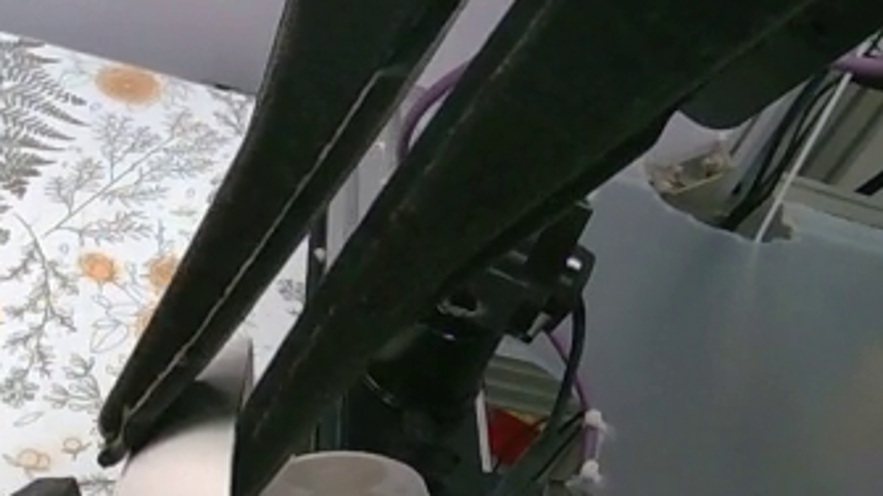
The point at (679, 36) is 33.3 centimetres above the table.
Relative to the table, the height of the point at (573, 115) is 32.5 centimetres.
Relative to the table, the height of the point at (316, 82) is 31.8 centimetres.
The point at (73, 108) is 0.0 centimetres above the table.
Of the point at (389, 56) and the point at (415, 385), the point at (415, 385) is lower.
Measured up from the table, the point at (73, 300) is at 0.0 centimetres.
